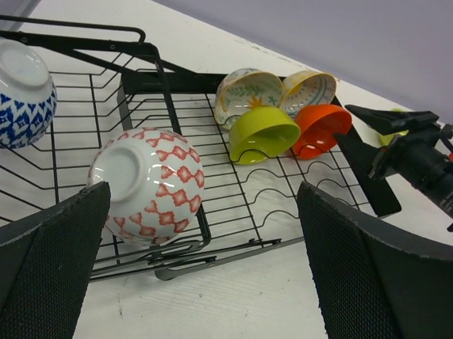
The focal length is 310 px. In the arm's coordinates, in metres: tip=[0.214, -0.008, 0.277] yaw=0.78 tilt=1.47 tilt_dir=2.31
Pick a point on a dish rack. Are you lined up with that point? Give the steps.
Dish rack: at (133, 78)
Where the gripper would land, going straight down: (122, 299)
Gap right in the image ≈ -0.040 m, ignoring height (the point only appears right of the landing spot because of the viewpoint)
Gap up in the image ≈ 0.268 m
Image right, in the arm's axes = (cos(yaw), sin(yaw)) = (cos(0.78), sin(0.78)) = (0.711, 0.703)
Image up, in the arm's axes = (-sin(yaw), cos(yaw)) = (-0.703, 0.711)
Move = gap right * image right + gap up * image up = -0.040 * (0.711, 0.703) + 0.268 * (-0.703, 0.711) = (-0.217, 0.162) m
Goal = tip + move = (0.214, -0.008) + (-0.217, 0.162) = (-0.003, 0.154) m
Distance to move = sqrt((-0.217)^2 + 0.162^2) = 0.271 m
Lined up (within 0.02 m)? 0.271 >= 0.02, so no
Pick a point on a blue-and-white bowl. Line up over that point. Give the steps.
Blue-and-white bowl: at (6, 87)
Where the gripper would land, going straight down: (122, 299)
Gap right in the image ≈ -0.138 m
Gap up in the image ≈ 0.125 m
Image right, in the arm's axes = (cos(yaw), sin(yaw)) = (cos(0.78), sin(0.78)) = (0.711, 0.703)
Image up, in the arm's axes = (-sin(yaw), cos(yaw)) = (-0.703, 0.711)
Move = gap right * image right + gap up * image up = -0.138 * (0.711, 0.703) + 0.125 * (-0.703, 0.711) = (-0.186, -0.008) m
Goal = tip + move = (0.214, -0.008) + (-0.186, -0.008) = (0.028, -0.016) m
Distance to move = sqrt((-0.186)^2 + (-0.008)^2) = 0.186 m
Lined up before moving (within 0.02 m)? 0.186 >= 0.02, so no
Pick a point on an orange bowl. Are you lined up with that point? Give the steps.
Orange bowl: at (318, 121)
Where the gripper would land, going straight down: (122, 299)
Gap right in the image ≈ 0.269 m
Gap up in the image ≈ 0.280 m
Image right, in the arm's axes = (cos(yaw), sin(yaw)) = (cos(0.78), sin(0.78)) = (0.711, 0.703)
Image up, in the arm's axes = (-sin(yaw), cos(yaw)) = (-0.703, 0.711)
Move = gap right * image right + gap up * image up = 0.269 * (0.711, 0.703) + 0.280 * (-0.703, 0.711) = (-0.006, 0.388) m
Goal = tip + move = (0.214, -0.008) + (-0.006, 0.388) = (0.208, 0.380) m
Distance to move = sqrt((-0.006)^2 + 0.388^2) = 0.388 m
Lined up (within 0.02 m)? 0.388 >= 0.02, so no
